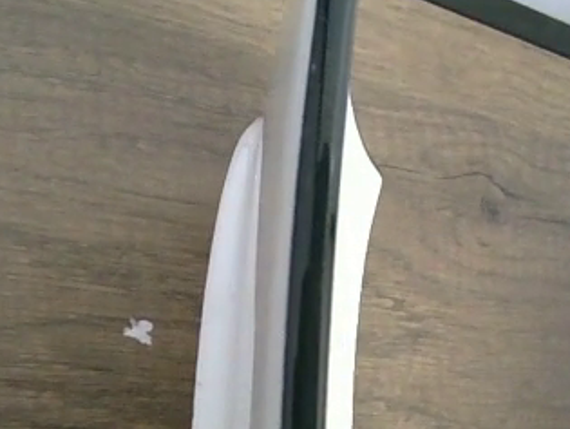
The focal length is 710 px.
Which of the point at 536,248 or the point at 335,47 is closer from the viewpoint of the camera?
the point at 335,47

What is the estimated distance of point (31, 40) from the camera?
0.24 meters

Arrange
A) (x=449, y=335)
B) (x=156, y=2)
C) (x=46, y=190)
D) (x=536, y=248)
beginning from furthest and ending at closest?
(x=536, y=248) > (x=449, y=335) > (x=156, y=2) > (x=46, y=190)

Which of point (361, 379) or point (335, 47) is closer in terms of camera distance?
point (335, 47)

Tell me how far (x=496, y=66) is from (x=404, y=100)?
67mm

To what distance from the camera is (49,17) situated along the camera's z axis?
242 millimetres

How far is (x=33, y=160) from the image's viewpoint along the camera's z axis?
22.5 centimetres

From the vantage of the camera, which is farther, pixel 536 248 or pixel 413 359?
pixel 536 248

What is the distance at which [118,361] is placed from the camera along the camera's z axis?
0.22 m

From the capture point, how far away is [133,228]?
23.7cm

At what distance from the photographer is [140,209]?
0.787 feet

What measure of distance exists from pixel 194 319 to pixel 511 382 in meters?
0.15

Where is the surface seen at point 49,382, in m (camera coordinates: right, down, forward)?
(-0.072, 0.051, 0.208)

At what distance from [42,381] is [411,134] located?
0.19m

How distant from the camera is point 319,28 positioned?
66 millimetres

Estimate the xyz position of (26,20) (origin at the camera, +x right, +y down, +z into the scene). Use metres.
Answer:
(-0.085, -0.063, 0.237)

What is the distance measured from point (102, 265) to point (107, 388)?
4.0 centimetres

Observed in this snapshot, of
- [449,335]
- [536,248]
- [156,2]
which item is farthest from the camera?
[536,248]

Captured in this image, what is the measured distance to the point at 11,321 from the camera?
8.17 inches

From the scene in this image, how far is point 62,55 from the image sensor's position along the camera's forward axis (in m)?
0.24

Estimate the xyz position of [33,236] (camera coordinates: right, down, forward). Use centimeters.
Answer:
(-7.9, 0.7, 21.8)

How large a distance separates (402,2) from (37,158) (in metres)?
0.19

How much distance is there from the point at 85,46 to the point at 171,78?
3.2 cm
